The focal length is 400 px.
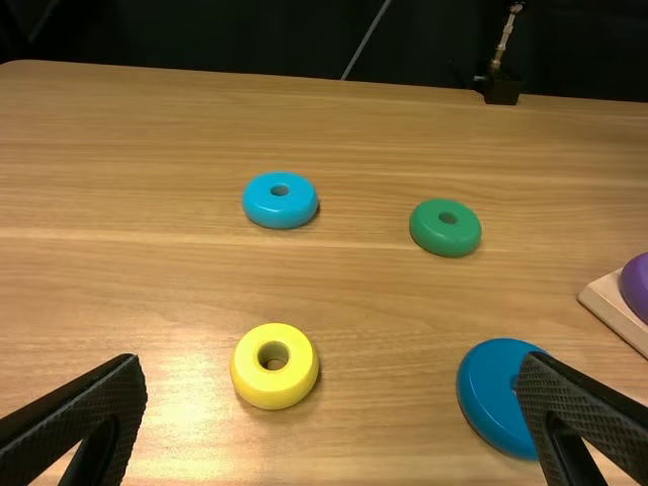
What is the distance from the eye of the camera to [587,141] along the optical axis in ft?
1.62

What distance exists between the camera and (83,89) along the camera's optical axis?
0.49 metres

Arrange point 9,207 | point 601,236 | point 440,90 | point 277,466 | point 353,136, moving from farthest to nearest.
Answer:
point 440,90 > point 353,136 > point 601,236 > point 9,207 > point 277,466

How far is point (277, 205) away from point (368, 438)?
18.2 cm

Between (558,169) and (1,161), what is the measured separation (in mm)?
562

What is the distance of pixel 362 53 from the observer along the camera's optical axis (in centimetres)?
63.2

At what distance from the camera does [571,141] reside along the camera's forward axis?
1.609 ft

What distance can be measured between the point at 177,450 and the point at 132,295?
11.1 cm

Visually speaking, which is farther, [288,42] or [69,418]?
[288,42]

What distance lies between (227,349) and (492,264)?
0.687 feet

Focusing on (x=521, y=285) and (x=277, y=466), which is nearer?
(x=277, y=466)

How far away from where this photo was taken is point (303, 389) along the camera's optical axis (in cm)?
20.8

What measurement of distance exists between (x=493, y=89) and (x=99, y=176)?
1.640ft

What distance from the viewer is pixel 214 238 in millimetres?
309

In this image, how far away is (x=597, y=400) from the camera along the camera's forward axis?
6.4cm

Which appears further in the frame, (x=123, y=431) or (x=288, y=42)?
(x=288, y=42)

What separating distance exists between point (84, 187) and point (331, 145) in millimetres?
242

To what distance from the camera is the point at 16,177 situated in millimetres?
347

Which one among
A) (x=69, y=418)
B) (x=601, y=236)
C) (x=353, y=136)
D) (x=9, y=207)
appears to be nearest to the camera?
(x=69, y=418)

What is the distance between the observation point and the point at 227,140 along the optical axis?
424mm

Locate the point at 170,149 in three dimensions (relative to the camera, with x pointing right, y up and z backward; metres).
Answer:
(-0.160, 0.094, -0.402)

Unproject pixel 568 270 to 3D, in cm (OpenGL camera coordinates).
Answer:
(19.2, -2.4, -31.4)

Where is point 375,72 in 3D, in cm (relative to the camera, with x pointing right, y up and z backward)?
(7.8, 27.6, -64.4)
